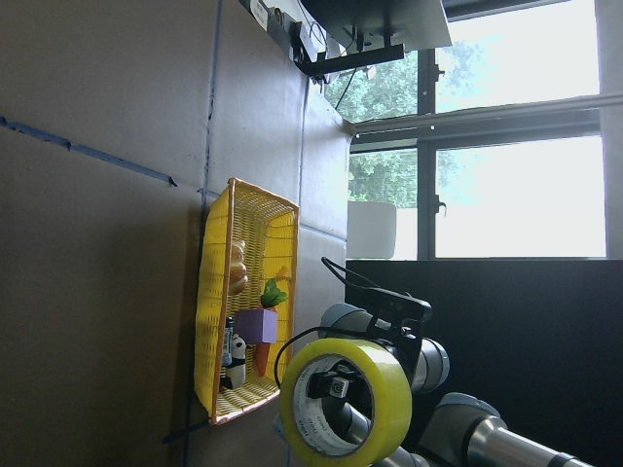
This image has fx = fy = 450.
- Along the viewing direction, how far away is the point at (x=221, y=73)? No need to be exact.
- 84 cm
- Which of these two is further from the camera: the point at (x=118, y=38), the point at (x=303, y=154)?
- The point at (x=303, y=154)
- What's the range from the camera to the point at (x=410, y=121)? No need to be exact.
- 142 cm
- Along the viewing direction, how far away is the point at (x=105, y=287)? No need to be exact.
- 59 cm
- Let me know the depth of the point at (x=79, y=349). No need to be exact.
- 54 cm
- Is the point at (x=92, y=330) more distant from the camera than 90 cm? (Y/N)
- N
- Roughly how far is the point at (x=92, y=330) from the point at (x=79, y=349) in the actual scene? No need to be exact.
- 3 cm
